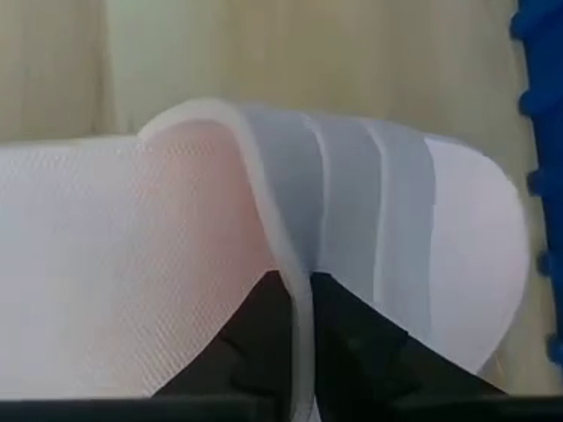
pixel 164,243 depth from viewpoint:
13.5 centimeters
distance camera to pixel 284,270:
9.7 centimeters
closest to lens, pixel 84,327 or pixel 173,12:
pixel 84,327
